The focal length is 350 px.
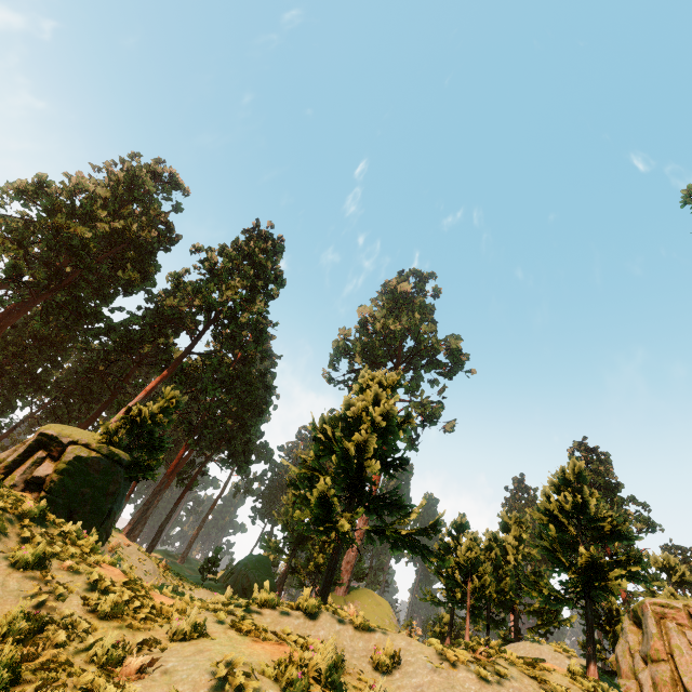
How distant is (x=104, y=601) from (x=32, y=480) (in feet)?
25.3

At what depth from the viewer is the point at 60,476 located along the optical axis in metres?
11.5

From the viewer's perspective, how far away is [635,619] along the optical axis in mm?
16156

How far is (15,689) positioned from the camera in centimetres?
397

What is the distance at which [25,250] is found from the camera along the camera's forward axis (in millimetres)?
31938

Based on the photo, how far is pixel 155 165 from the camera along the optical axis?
45531 millimetres

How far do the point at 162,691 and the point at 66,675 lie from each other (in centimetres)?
133

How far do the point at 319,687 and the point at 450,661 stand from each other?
335 centimetres

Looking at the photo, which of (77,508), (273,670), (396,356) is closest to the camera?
(273,670)

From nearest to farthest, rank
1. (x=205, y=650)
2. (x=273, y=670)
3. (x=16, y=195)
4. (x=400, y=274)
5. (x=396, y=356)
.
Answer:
(x=273, y=670) → (x=205, y=650) → (x=16, y=195) → (x=396, y=356) → (x=400, y=274)

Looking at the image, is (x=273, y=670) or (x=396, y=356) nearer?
(x=273, y=670)

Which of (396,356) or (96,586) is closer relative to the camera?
(96,586)

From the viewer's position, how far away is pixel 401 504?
14.4 meters

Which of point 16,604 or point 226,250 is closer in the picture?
point 16,604

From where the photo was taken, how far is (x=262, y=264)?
34.7 meters

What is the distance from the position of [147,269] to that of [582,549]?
40.0 meters

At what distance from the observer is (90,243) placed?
1191 inches

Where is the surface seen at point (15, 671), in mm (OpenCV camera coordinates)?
(-4095, 4041, 4289)

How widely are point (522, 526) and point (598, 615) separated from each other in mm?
6235

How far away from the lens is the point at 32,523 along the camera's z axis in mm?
7824

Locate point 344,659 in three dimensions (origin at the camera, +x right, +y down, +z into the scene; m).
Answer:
(-0.03, 6.34, 7.01)

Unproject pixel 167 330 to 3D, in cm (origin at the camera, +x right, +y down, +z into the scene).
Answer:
(-1962, -172, 3794)

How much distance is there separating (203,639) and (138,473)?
9197mm
